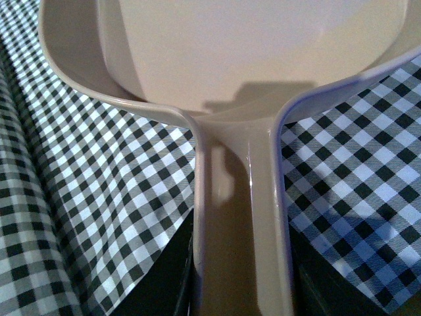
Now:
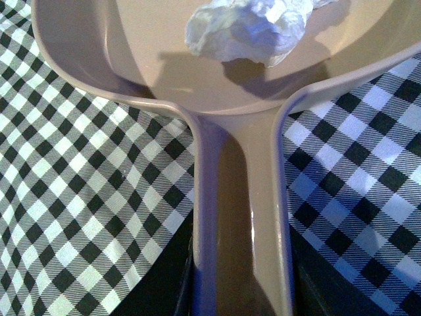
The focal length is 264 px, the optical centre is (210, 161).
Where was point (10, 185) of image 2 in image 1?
[118, 130]
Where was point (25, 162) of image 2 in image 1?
[131, 118]
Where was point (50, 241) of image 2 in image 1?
[139, 163]
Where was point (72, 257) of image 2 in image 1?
[151, 174]
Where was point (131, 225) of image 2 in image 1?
[192, 161]
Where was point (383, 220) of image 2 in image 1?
[352, 178]
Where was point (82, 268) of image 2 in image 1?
[156, 181]
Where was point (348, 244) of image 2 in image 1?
[327, 189]
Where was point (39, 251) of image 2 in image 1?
[131, 168]
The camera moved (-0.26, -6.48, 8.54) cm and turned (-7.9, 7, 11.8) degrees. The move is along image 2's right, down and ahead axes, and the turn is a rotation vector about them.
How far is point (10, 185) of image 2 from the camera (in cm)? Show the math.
In image 1: (118, 130)
Lens distortion: small
With the camera's turn undone = (118, 130) rotated by (7.9, -7, -11.8) degrees = (69, 114)
Disparity in y = 114 - 185 = -71 px
Pixels from centre = 114 - 161 = -47 px
Depth = (focal length × move down - pixels from centre × move ahead) / disparity = (264 × (-6.48) - (-47) × 8.54) / (-71) = (-1710.72 - (-401.38)) / (-71) = -1309.34 / (-71) = 18.4 cm
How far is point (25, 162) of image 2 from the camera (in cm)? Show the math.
In image 1: (131, 118)
Lens distortion: small
With the camera's turn undone = (131, 118) rotated by (7.9, -7, -11.8) degrees = (80, 99)
Disparity in y = 99 - 162 = -63 px
Pixels from centre = 99 - 161 = -62 px
Depth = (focal length × move down - pixels from centre × move ahead) / disparity = (264 × (-6.48) - (-62) × 8.54) / (-63) = (-1710.72 - (-529.48)) / (-63) = -1181.24 / (-63) = 18.7 cm
